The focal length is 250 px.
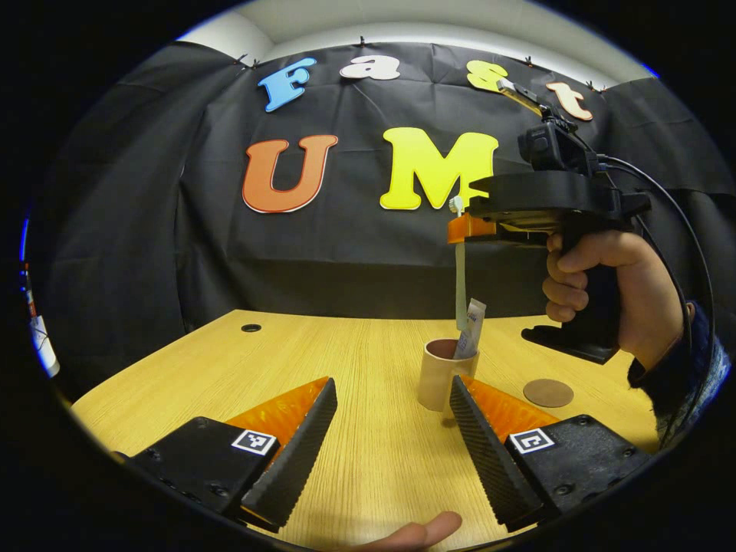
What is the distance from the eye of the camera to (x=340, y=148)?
59.6cm

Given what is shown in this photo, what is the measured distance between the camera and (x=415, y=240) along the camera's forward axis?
60.8 centimetres

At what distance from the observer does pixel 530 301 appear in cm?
61.3

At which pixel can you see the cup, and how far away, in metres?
(439, 374), 0.257 metres

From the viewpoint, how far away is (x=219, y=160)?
0.595 m

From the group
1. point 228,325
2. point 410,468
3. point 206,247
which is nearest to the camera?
point 410,468

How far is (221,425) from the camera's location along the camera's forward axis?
69 mm

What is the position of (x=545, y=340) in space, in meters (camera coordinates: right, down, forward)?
(0.139, 0.058, 0.151)

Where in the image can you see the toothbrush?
[460, 284]

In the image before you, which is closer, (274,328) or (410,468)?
(410,468)

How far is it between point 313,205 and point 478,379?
1.912 ft

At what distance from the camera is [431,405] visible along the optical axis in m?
0.268

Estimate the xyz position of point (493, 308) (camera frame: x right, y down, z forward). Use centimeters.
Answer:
(35.6, 10.5, 62.8)

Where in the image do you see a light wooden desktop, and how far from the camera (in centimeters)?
(338,360), 40.4 centimeters

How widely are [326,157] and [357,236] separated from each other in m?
0.274

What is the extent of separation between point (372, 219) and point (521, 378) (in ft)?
1.712

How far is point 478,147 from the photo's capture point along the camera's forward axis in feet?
1.843

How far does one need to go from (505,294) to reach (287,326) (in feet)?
1.944

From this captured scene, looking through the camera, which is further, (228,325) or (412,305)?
(412,305)

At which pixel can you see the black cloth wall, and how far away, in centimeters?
[338, 245], 61.9 centimeters

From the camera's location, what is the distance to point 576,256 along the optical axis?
12.4 centimetres
